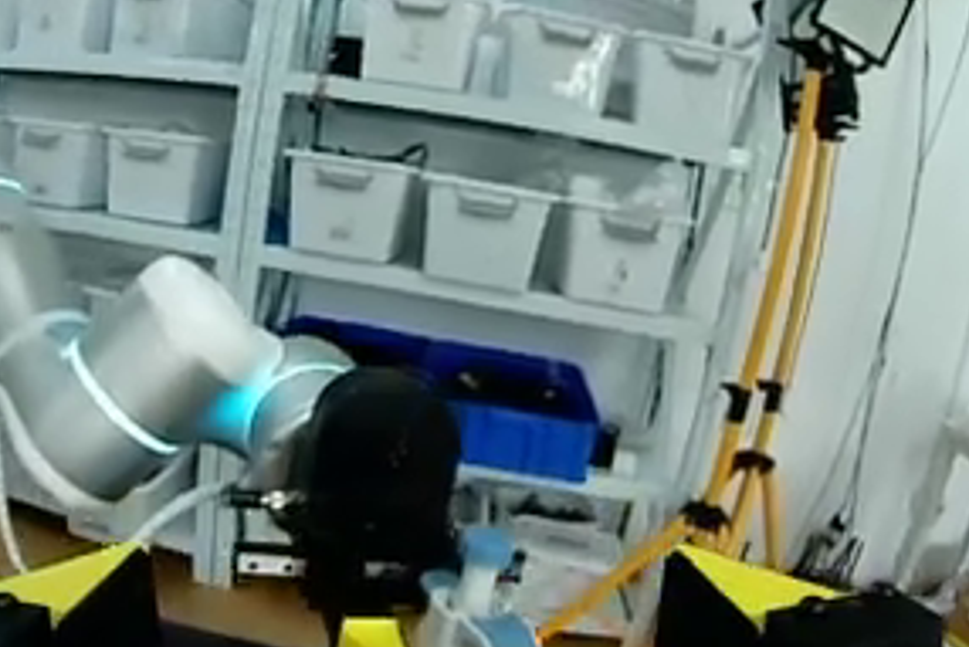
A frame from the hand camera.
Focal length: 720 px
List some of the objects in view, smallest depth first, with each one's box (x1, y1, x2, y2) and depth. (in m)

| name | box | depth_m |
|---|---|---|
| white plastic storage bin | [627, 34, 752, 146] | 1.525 |
| white plastic storage bin | [424, 173, 559, 291] | 1.535 |
| white plastic storage bin | [552, 196, 691, 315] | 1.543 |
| white plastic storage bin | [498, 7, 620, 115] | 1.572 |
| white plastic storage bin | [288, 149, 420, 264] | 1.587 |
| white plastic storage bin | [105, 129, 227, 227] | 1.696 |
| white plastic storage bin | [14, 122, 108, 210] | 1.727 |
| yellow tripod | [539, 68, 837, 640] | 1.748 |

